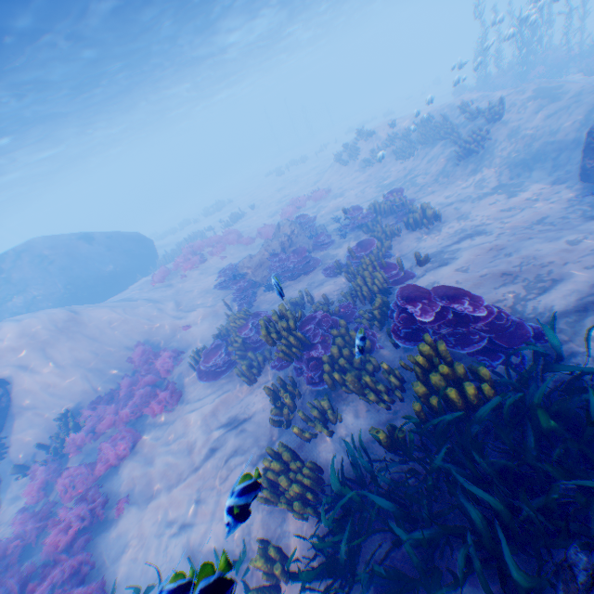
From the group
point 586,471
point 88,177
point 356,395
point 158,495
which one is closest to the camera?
point 586,471

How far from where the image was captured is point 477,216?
10914 mm

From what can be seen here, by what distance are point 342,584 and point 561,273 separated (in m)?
6.51

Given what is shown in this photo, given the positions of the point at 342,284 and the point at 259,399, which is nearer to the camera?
the point at 259,399

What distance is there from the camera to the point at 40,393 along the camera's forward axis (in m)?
11.2

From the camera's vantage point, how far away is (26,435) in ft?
35.1

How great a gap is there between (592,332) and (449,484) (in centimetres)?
323

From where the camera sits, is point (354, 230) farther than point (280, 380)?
Yes

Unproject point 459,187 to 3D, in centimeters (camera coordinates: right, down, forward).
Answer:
(734, -491, 1338)

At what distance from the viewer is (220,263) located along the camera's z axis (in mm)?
18344

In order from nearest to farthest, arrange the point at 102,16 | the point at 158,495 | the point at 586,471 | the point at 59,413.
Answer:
1. the point at 586,471
2. the point at 158,495
3. the point at 59,413
4. the point at 102,16

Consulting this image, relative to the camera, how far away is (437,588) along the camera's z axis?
298 centimetres

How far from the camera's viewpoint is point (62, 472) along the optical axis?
356 inches

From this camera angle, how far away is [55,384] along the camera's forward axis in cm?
1137

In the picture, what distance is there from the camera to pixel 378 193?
57.1 feet

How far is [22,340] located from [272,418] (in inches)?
441

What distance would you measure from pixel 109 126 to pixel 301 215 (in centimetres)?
2978

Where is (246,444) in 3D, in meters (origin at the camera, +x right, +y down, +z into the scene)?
(-1.25, 3.62, 7.31)

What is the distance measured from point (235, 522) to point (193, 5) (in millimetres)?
23851

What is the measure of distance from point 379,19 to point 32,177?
235 ft

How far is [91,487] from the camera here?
7918 mm

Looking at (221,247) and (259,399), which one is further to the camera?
(221,247)

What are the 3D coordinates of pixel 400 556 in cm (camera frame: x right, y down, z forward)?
(137, 344, 394)
